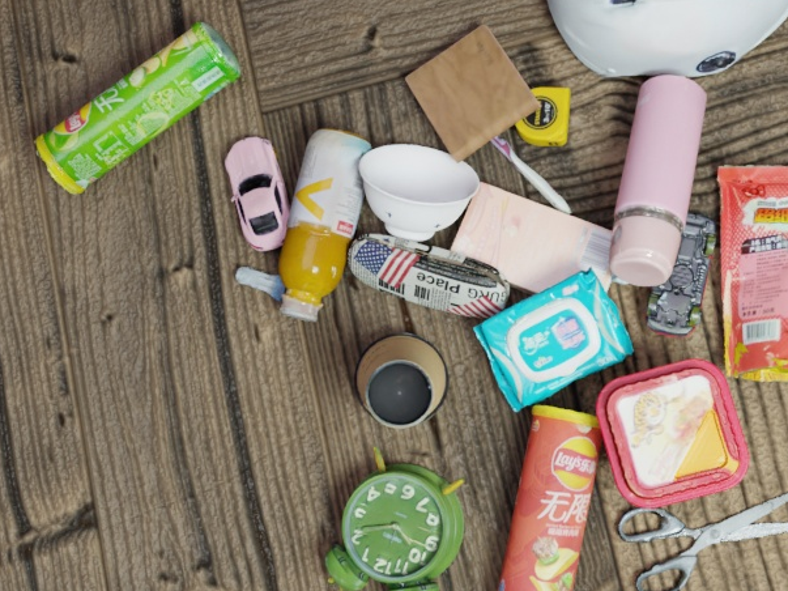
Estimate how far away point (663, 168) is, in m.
1.091
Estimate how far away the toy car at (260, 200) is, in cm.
122.3
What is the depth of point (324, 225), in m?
1.155
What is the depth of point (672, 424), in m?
1.018
